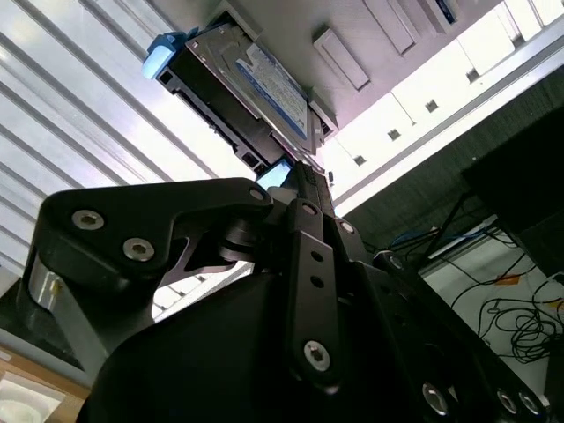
Give me the depth of point x=137, y=82. Measure in inches. No need to be exact. Point x=137, y=82 has a depth from the camera of 12 inches.
Along the camera's optical axis, how much farther is the disk near x=256, y=84 than point x=193, y=346 in inches? No need to be exact. From the viewpoint, the disk near x=256, y=84 is farther than point x=193, y=346 by approximately 5 inches.
Need depth of point x=532, y=269 from the camera. Measure in inches. No need to be exact. Point x=532, y=269 appears at a camera distance of 50 inches.
Between the disk near x=256, y=84 and point x=193, y=346, how far is it in inches? No need to be exact. The distance from point x=193, y=346 to the disk near x=256, y=84 is 6 inches.
Less than 30 inches from the camera: is that where point x=27, y=69 is? (yes/no) yes
What's the range from the camera to point x=271, y=225 in inches? No need to be exact. Point x=271, y=225 is at a depth of 5 inches.
camera to point x=125, y=332 distance pls
Measure in inches. No need to be exact. Point x=125, y=332 sits 3 inches from the camera.
Please compute the straight-line distance between point x=532, y=269 and point x=125, y=332. Measure in inches. No need to be exact. The Euclidean distance from point x=532, y=269 to point x=125, y=332 measures 61 inches.
